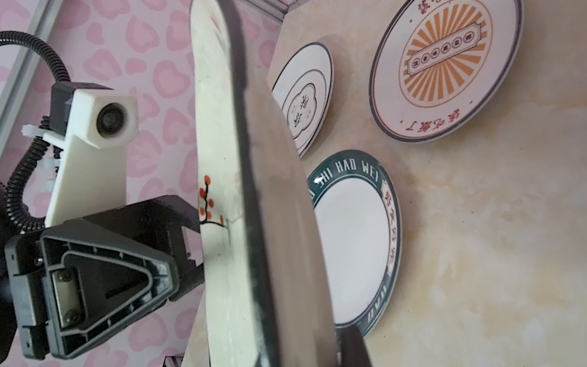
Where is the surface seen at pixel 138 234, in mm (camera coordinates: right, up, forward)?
(-103, -30, 262)

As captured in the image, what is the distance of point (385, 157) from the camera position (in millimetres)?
416

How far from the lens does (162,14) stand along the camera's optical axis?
2.404 feet

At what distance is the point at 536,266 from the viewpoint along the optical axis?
26.4cm

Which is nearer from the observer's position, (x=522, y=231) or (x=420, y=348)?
(x=522, y=231)

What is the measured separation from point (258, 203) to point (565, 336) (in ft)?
0.84

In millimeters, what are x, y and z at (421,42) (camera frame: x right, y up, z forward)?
(143, 147, 398)

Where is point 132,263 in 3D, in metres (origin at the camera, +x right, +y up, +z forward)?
(-0.080, -0.036, 0.199)

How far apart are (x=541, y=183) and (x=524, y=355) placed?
0.11 metres

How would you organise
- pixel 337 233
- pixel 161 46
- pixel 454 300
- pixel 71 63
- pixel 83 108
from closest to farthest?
pixel 83 108 < pixel 454 300 < pixel 337 233 < pixel 71 63 < pixel 161 46

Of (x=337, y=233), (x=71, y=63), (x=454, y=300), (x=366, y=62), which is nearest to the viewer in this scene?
(x=454, y=300)

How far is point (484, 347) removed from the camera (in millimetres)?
283

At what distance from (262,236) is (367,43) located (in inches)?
18.67

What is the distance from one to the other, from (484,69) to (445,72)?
4.5 cm

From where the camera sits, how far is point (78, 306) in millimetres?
217

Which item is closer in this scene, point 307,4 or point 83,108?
point 83,108

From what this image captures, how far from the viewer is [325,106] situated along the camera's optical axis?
0.52 meters

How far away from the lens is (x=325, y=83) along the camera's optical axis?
0.55 m

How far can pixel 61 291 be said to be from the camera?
21.2 centimetres

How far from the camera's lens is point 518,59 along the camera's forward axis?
11.89 inches

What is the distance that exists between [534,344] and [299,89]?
46.2cm

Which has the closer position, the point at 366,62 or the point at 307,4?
the point at 366,62

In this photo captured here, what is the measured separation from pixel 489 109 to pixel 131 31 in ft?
2.17
